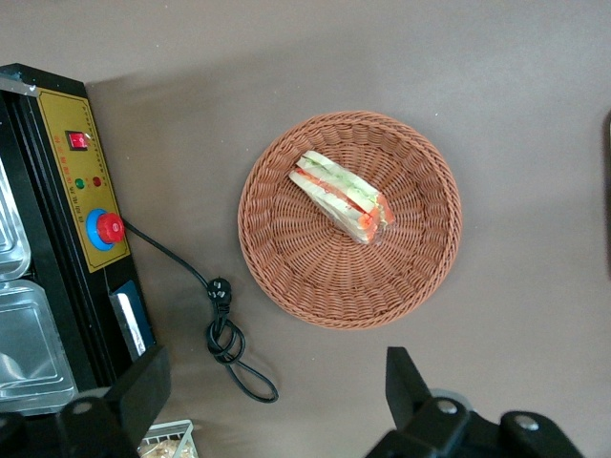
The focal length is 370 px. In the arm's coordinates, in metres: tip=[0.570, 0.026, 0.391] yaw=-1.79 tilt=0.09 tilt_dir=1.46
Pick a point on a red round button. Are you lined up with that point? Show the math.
Red round button: pixel (107, 230)
Spot straight below the gripper: (321, 224)
Offset right in the image ≈ -0.285 m
Offset up in the image ≈ 0.002 m
Image right, in the arm's axes = (cos(yaw), sin(yaw)) = (cos(-1.79), sin(-1.79)) = (-0.217, -0.976)
Image up, in the arm's axes = (-sin(yaw), cos(yaw)) = (0.976, -0.217)
Move = offset right * image right + offset up * image up = -0.285 * (-0.217, -0.976) + 0.002 * (0.976, -0.217) = (0.064, 0.278) m
Goal = tip + move = (0.570, 0.026) + (0.064, 0.278) = (0.634, 0.304) m
Distance to move = sqrt(0.064^2 + 0.278^2) = 0.285 m
Lined up (within 0.02 m)? 0.285 >= 0.02, so no
